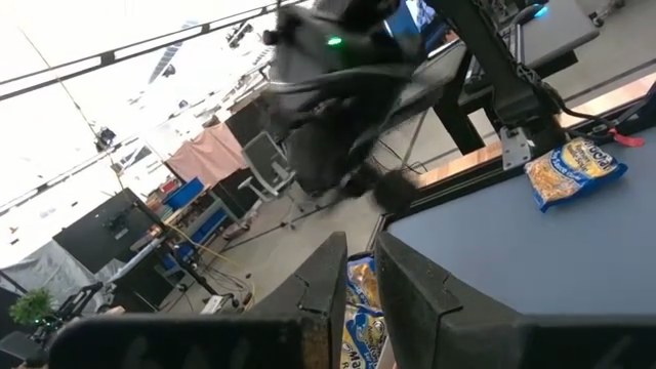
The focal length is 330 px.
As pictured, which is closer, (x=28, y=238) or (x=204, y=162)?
(x=28, y=238)

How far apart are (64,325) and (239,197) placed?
3.219 meters

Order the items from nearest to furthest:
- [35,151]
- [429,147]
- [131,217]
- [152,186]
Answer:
[131,217] → [429,147] → [35,151] → [152,186]

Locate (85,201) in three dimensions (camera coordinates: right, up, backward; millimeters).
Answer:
(-3263, -183, -4370)

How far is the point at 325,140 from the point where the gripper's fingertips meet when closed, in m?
0.177

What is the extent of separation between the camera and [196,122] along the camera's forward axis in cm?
500.7

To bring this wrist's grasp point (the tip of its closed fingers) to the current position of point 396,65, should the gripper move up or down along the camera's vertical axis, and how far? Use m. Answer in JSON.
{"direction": "up", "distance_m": 0.120}

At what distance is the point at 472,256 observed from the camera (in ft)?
1.749

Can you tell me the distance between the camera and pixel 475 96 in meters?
0.964

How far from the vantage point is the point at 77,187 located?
14.176 feet

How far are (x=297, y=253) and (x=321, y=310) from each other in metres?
3.351

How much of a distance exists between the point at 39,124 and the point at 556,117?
191.37 inches

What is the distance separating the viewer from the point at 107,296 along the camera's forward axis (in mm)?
2706

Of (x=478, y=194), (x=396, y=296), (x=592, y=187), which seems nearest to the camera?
(x=396, y=296)

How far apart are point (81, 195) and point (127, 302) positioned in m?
2.306

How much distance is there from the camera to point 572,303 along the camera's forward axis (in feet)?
1.221

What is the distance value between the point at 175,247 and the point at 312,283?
3.501 m

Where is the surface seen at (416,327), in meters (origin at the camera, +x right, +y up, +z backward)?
(0.018, -0.029, -0.068)

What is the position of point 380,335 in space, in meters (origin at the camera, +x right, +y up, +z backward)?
(0.064, -0.189, -0.423)

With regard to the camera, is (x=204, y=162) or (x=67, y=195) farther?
(x=204, y=162)

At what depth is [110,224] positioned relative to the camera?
9.207 ft

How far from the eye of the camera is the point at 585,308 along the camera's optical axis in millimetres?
359

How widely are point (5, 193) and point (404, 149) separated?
4.678m

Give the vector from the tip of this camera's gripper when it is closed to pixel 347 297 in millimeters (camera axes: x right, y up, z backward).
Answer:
(14, -140, -370)

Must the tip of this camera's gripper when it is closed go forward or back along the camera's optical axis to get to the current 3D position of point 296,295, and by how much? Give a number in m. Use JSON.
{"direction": "back", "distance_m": 0.045}

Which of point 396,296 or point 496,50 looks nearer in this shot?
point 396,296

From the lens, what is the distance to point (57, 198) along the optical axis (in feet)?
13.756
